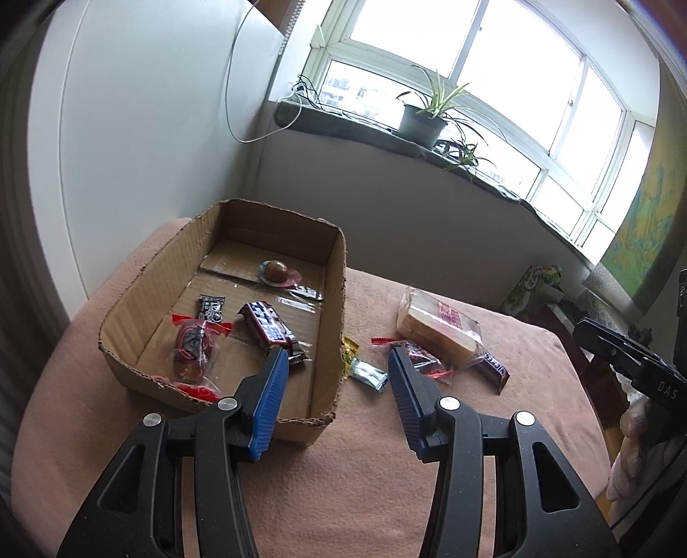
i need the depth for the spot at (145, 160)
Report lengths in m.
0.239 meters
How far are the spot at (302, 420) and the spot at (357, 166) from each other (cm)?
70.4 centimeters
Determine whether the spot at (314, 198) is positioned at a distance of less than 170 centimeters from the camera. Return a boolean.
true
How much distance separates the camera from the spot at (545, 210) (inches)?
58.8 inches
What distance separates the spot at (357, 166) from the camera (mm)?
698 millimeters
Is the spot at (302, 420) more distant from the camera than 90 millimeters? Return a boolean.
true
